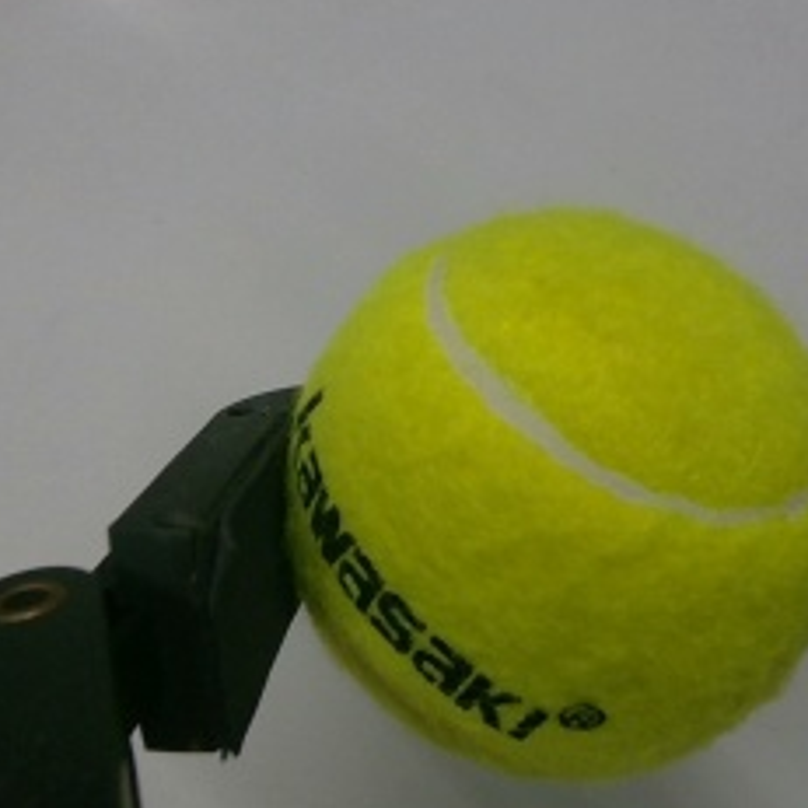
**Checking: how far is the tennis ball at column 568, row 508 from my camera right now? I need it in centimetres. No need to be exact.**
Somewhere near 7 centimetres.

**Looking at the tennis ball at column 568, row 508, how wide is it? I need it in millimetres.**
My estimate is 57 millimetres.

